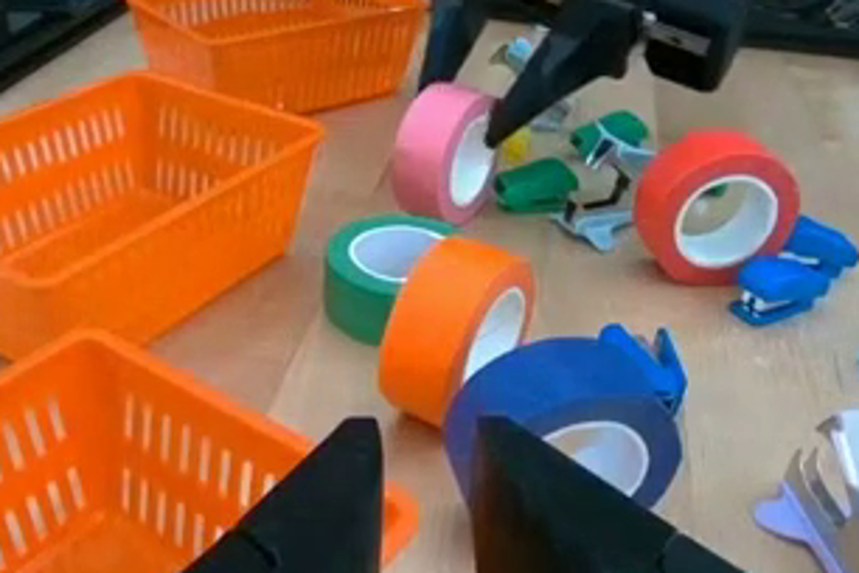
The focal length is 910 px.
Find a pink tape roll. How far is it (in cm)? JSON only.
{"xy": [444, 161], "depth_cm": 39.3}
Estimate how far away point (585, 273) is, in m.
0.394
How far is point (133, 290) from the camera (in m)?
0.311
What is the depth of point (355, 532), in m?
0.074
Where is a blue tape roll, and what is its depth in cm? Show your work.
Position in the image: (562, 383)
Endpoints: (447, 417), (675, 424)
Apparent size = √((675 - 447)² + (424 - 417)²) = 228 px
Actual size ≈ 6.0 cm
Depth = focal length · actual size / apparent size = 910 · 6.0 / 228 = 23.9 cm
